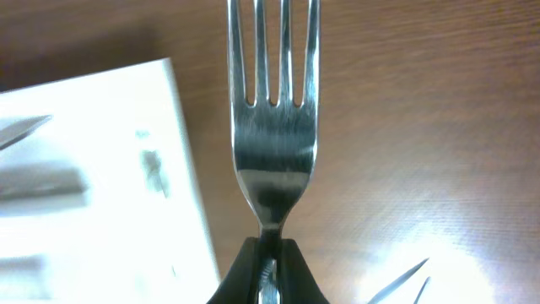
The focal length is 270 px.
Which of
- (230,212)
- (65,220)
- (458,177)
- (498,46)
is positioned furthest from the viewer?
(65,220)

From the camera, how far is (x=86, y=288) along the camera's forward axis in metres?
0.306

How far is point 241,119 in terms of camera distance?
8.4cm

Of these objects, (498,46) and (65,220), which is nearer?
(498,46)

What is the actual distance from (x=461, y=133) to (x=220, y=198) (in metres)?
0.211

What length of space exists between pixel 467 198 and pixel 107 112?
0.323 meters

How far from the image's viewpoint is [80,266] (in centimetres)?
30.4

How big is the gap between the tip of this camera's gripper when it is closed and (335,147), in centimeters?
15.3

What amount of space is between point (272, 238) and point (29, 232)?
0.312 meters

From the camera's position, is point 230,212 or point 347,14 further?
point 230,212

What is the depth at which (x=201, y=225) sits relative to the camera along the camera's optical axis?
27.2 cm

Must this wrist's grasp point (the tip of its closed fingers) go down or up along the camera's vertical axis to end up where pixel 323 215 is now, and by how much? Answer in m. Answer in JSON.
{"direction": "down", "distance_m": 0.024}

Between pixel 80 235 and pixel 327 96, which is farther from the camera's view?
pixel 80 235

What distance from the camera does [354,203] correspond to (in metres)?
0.241

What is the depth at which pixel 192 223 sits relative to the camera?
0.272 metres

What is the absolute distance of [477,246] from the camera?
0.763 ft

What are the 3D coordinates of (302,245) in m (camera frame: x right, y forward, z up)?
(0.033, 0.260, -0.090)

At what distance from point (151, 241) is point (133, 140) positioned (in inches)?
4.21

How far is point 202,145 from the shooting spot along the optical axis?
0.251 m

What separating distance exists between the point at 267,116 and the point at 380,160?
0.570ft

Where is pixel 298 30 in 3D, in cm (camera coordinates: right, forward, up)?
(2.4, 21.3, 9.4)

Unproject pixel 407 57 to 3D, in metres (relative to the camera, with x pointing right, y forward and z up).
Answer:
(0.106, 0.206, 0.071)

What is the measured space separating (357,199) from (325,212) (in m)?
0.031

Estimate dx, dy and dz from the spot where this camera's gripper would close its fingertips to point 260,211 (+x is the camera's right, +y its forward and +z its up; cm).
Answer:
(-0.2, -0.6, 1.5)

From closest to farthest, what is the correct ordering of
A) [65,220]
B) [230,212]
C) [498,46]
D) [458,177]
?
[498,46], [458,177], [230,212], [65,220]

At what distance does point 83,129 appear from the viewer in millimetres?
262

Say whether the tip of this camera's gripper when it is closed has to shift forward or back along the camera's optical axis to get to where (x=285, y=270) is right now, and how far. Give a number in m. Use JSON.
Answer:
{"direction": "back", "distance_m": 0.027}
